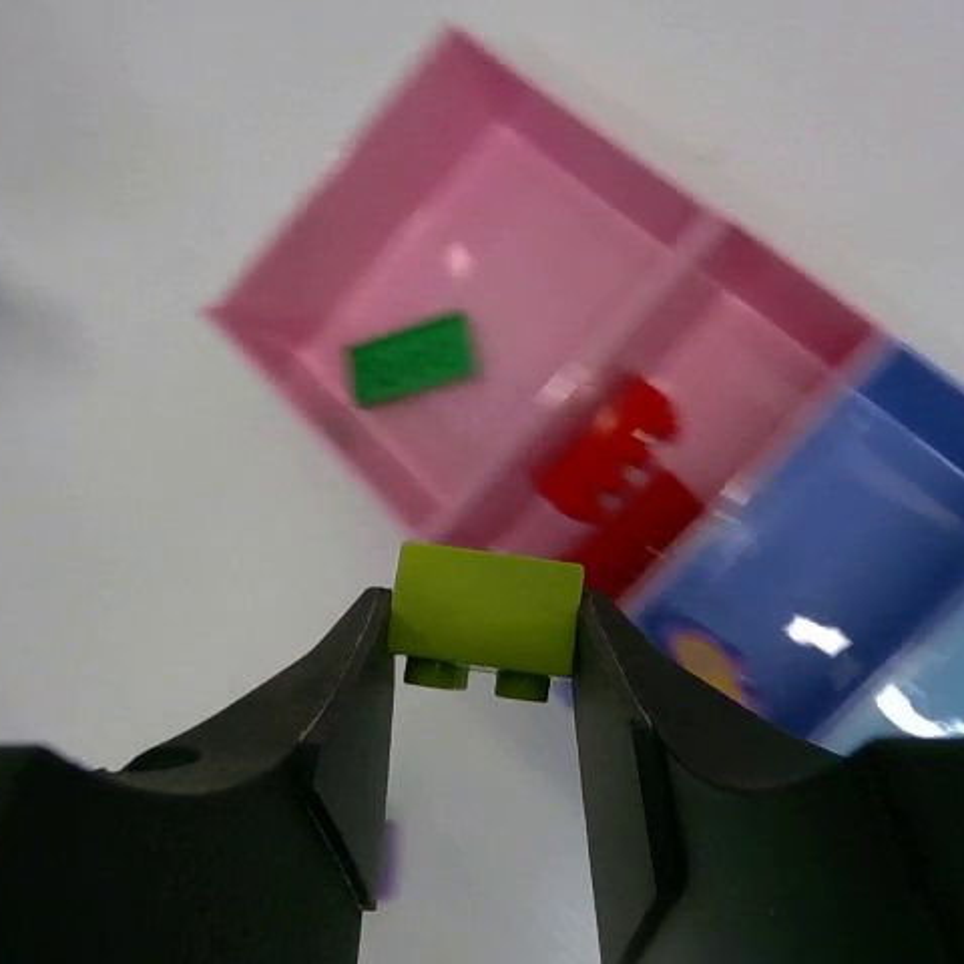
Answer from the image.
The distance between the lens and the green brick at pixel (428, 356) is 37.6 cm.
The object referred to as the green brick at pixel (428, 356) is roughly 6.3 cm long.
